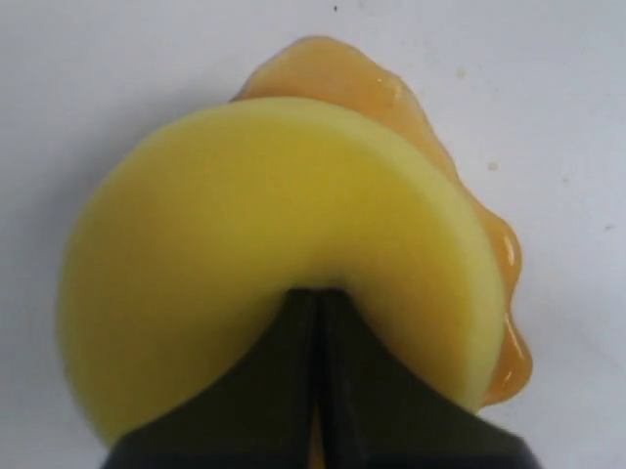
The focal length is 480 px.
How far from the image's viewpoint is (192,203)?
0.355 ft

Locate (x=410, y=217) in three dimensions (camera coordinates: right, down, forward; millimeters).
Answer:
(21, 0, 104)

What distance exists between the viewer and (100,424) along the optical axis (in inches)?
4.58

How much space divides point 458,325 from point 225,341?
0.05 metres

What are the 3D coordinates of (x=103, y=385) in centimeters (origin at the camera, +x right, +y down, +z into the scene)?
(-4.9, 4.0, 11.5)

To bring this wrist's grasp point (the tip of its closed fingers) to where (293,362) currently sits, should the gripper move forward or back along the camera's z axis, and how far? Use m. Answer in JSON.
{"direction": "back", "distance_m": 0.039}

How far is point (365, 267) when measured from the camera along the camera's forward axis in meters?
0.11

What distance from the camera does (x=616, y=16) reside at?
104 millimetres

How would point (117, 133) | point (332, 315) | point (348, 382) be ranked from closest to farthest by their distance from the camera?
1. point (348, 382)
2. point (332, 315)
3. point (117, 133)

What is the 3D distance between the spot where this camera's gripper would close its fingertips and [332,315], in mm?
24

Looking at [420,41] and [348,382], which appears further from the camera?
[420,41]

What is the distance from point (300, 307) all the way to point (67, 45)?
0.294 ft

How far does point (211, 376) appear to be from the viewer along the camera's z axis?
0.366 feet

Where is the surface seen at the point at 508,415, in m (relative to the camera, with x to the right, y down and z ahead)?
(0.048, 0.049, 0.120)

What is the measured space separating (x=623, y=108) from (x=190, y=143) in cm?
9.4

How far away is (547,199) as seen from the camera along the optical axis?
0.11 meters

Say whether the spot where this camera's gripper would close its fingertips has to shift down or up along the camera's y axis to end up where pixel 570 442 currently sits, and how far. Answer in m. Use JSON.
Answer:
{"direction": "down", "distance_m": 0.021}

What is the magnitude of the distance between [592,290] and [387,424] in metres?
0.07

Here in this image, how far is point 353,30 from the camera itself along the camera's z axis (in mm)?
114

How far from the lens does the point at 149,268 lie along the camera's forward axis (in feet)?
0.36

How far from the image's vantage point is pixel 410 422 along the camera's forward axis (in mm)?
61

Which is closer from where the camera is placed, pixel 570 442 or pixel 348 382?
pixel 348 382

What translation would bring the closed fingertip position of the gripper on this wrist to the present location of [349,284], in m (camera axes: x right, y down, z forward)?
(0.007, -0.018, -0.013)

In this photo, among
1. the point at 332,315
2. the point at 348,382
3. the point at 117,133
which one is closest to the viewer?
the point at 348,382

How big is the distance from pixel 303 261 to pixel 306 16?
0.190 ft

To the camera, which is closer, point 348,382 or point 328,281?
point 348,382

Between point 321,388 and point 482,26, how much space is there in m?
0.09
